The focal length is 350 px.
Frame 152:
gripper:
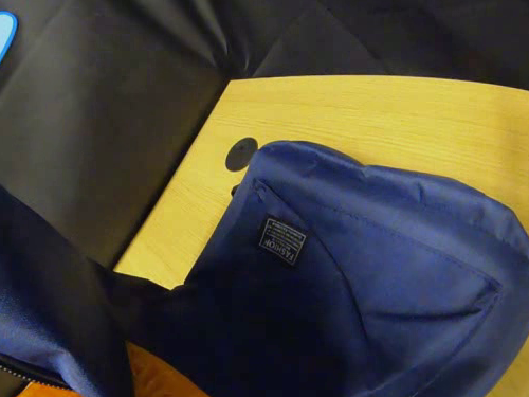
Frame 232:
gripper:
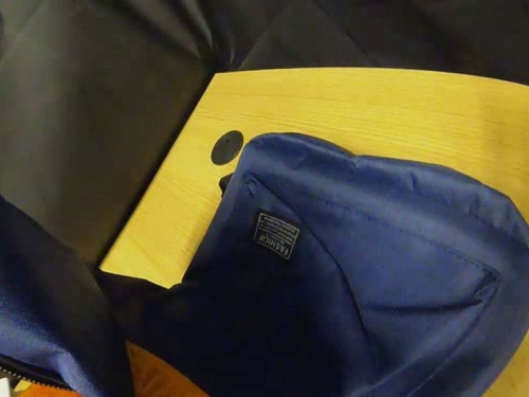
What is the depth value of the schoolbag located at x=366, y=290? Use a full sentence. The depth of the schoolbag located at x=366, y=290 is 9.5 in.
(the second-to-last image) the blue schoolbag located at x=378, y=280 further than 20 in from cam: Nope.
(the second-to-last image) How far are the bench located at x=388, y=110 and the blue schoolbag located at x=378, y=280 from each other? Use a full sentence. Going straight from the bench located at x=388, y=110 to the blue schoolbag located at x=378, y=280 covers 9.5 in.
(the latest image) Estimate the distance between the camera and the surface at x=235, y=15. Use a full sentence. Relative to the camera, the surface at x=235, y=15 sits at a depth of 26.6 in.
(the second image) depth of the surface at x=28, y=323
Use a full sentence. Measured from the camera, the surface at x=28, y=323 is 2.9 in away.
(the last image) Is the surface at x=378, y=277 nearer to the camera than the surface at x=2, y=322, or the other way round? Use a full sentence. The surface at x=2, y=322 and the surface at x=378, y=277 differ in depth, and the closer of them is the surface at x=2, y=322.
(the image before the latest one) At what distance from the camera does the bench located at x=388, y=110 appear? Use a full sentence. Looking through the camera, the bench located at x=388, y=110 is about 15.1 in away.
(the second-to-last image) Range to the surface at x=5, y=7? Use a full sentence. The range from the camera to the surface at x=5, y=7 is 13.3 in.
